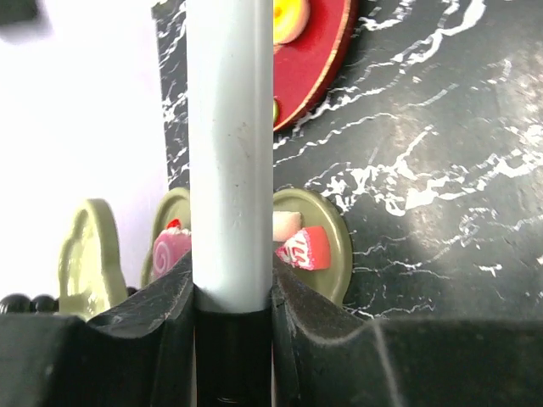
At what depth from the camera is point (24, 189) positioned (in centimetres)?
61.9

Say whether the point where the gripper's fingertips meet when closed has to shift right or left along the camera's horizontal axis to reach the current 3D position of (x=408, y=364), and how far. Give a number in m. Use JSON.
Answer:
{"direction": "right", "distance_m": 0.027}

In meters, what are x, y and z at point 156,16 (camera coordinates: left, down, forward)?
(0.260, -0.422, 0.807)

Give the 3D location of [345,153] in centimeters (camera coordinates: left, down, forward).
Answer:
(-8.3, -5.7, 42.3)

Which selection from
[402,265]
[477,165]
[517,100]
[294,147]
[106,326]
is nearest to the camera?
[106,326]

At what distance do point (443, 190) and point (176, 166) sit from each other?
526mm

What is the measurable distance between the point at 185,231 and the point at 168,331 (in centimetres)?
36.0

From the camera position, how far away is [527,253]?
0.969 feet

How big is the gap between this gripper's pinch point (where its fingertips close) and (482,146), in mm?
264

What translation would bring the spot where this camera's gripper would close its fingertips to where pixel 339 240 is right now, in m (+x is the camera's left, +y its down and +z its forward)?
(-0.089, 0.021, 0.262)

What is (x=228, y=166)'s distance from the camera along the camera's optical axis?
0.295 ft

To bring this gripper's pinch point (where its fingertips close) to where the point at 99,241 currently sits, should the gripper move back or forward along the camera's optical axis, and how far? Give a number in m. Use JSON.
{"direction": "forward", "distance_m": 0.145}

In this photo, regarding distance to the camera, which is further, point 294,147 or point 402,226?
point 294,147

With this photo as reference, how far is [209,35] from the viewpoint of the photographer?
3.48 inches

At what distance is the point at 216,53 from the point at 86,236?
1.070 feet

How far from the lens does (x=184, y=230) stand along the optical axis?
0.419 metres

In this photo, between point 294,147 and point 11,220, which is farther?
point 11,220

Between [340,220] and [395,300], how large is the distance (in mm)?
101

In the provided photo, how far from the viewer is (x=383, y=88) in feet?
1.274

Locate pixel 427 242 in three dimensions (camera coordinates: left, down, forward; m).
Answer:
(-0.144, 0.036, 0.353)

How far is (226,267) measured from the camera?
9.3 centimetres

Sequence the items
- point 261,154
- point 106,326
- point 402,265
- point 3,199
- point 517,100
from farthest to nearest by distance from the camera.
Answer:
point 3,199 → point 402,265 → point 517,100 → point 261,154 → point 106,326

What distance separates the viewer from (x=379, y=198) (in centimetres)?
39.0

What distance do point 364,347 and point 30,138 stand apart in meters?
0.762

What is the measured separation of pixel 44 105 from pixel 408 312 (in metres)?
0.696

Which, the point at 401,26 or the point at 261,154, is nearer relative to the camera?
the point at 261,154

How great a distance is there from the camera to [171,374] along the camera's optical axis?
0.215 ft
